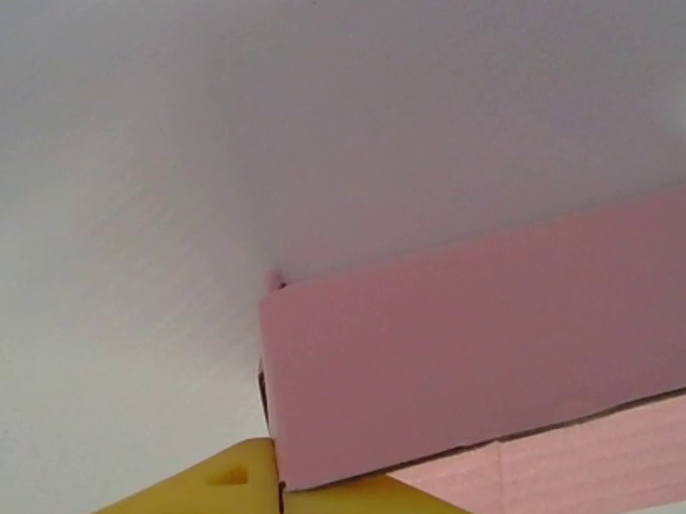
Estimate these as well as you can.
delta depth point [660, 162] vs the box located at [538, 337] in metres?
0.134 meters
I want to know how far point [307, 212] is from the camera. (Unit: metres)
0.208 meters
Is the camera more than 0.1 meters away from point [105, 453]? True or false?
True
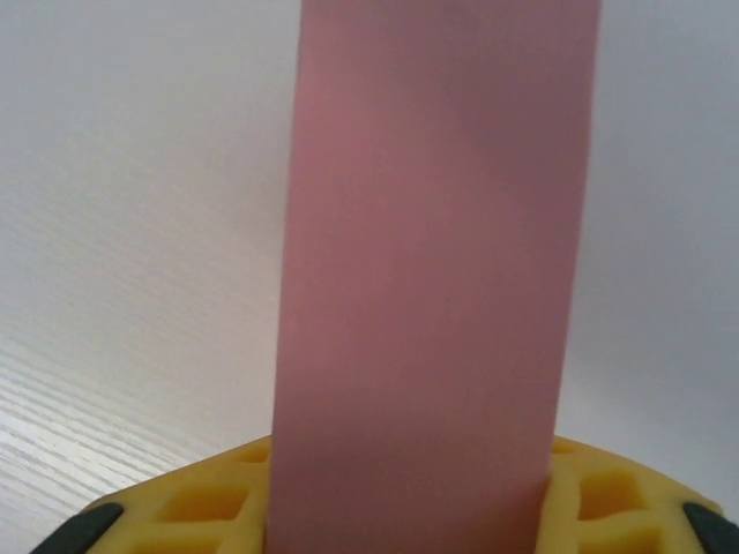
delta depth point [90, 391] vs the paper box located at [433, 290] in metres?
0.097 meters
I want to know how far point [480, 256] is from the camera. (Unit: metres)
0.062 meters
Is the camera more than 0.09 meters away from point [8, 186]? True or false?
True
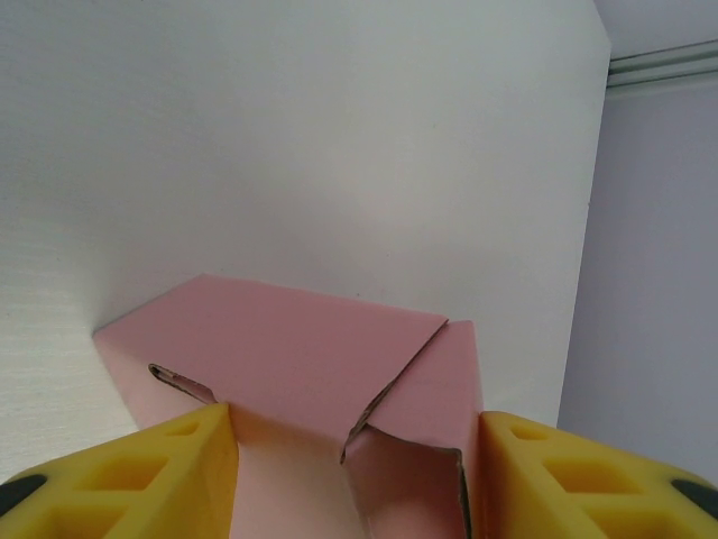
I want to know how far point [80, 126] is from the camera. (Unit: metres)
0.127 meters
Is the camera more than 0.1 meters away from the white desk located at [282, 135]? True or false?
True
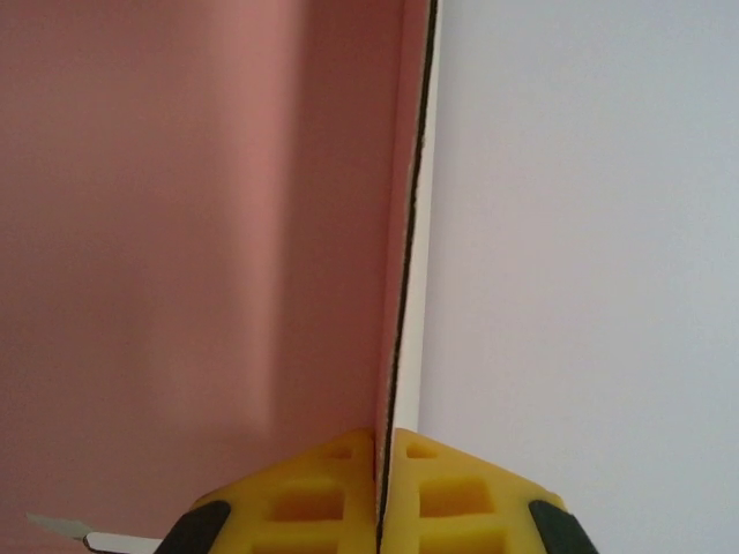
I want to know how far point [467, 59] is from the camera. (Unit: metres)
0.481 meters
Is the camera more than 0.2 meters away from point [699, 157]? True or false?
True
